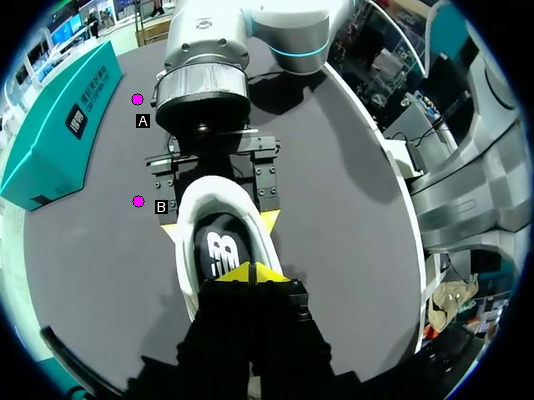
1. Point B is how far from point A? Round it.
about 10 inches
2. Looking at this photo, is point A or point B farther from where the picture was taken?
point A
